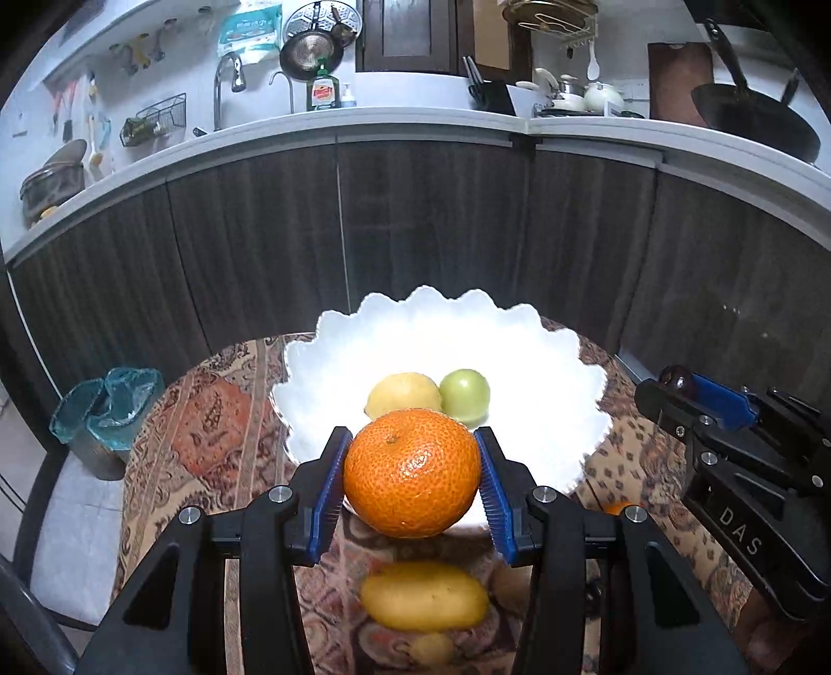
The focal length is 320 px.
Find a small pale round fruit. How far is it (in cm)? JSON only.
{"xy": [466, 390], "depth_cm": 26.5}
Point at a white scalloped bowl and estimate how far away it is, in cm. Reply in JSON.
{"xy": [546, 420], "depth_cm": 27.2}
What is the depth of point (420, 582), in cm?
14.8
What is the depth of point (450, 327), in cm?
36.7
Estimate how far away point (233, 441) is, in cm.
26.4
